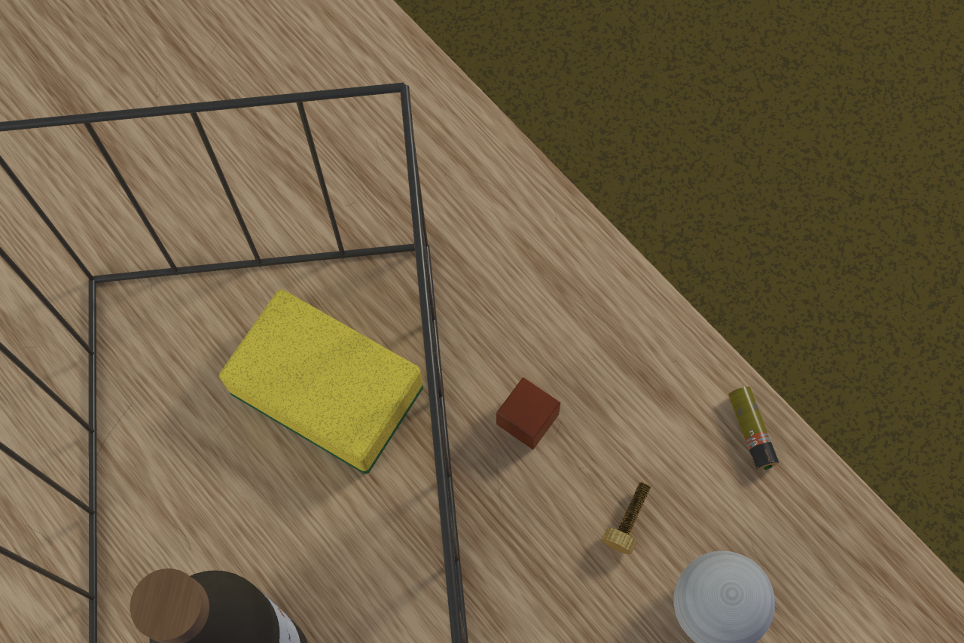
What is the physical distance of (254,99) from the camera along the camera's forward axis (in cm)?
67.0

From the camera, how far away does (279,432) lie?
2.705 feet

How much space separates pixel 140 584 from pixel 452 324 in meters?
0.330

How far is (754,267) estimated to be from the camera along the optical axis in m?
1.863

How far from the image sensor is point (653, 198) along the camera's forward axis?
1.902 meters

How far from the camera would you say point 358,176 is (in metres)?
0.885

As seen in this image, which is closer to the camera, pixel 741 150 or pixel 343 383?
pixel 343 383

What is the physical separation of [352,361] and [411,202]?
0.586ft

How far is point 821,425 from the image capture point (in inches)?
70.19

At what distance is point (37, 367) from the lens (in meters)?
0.841

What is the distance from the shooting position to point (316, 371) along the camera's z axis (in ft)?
2.626

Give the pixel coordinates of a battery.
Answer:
[753,428]

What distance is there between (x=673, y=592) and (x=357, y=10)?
45.1 centimetres

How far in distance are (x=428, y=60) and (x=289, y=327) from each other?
0.226 metres

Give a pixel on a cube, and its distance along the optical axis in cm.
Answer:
(528, 412), 79.8 cm

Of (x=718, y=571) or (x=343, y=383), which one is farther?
(x=343, y=383)

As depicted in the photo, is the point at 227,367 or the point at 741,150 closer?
the point at 227,367

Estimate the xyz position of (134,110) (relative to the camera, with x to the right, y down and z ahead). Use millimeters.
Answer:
(-175, -106, 669)

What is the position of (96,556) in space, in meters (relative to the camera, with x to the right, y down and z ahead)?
(-0.231, 0.141, 0.796)
